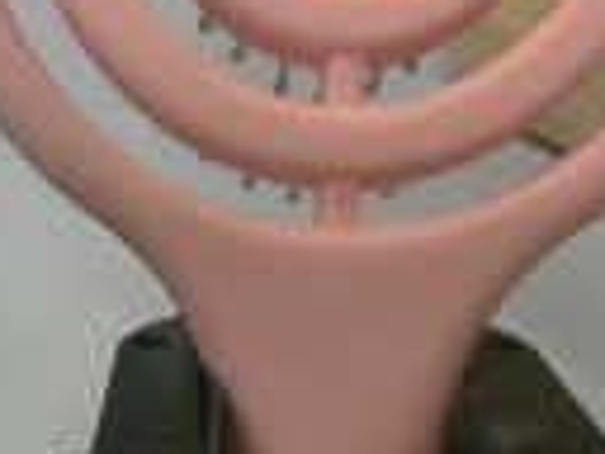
camera-to-spot at (267, 427) distance ... 3.0 inches
camera-to-spot at (106, 328) distance ... 8.9 inches
closer to camera (the spot at (517, 2) vs the spot at (574, 40)) ... the spot at (574, 40)
